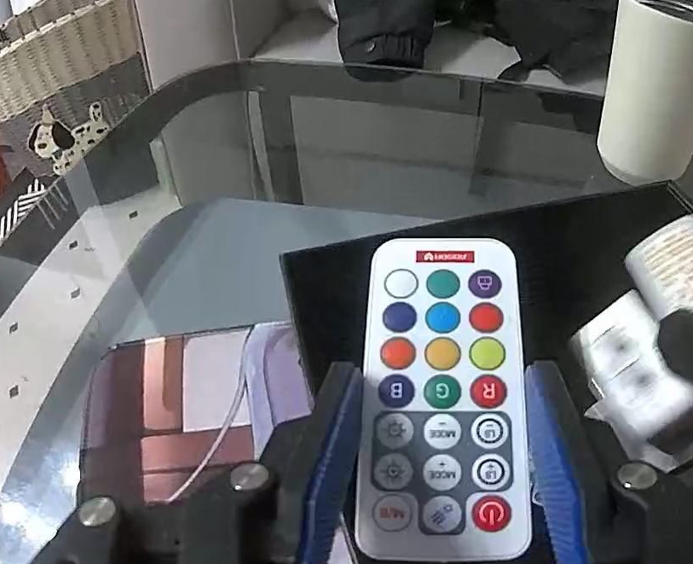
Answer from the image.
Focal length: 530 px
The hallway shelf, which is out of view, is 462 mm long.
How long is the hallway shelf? The hallway shelf is 462 mm long.
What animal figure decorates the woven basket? A spotted dog
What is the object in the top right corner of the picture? A cream tumbler
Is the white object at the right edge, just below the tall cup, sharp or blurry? Blurry
Which is nearer in depth, the point at (146, 115) or the black tray at pixel (330, 287)? The black tray at pixel (330, 287)
Estimate depth: the point at pixel (151, 425). Spell it out. Twenty-two centimetres
depth from camera for the white remote at pixel (445, 399)
Spell it out. Twelve centimetres
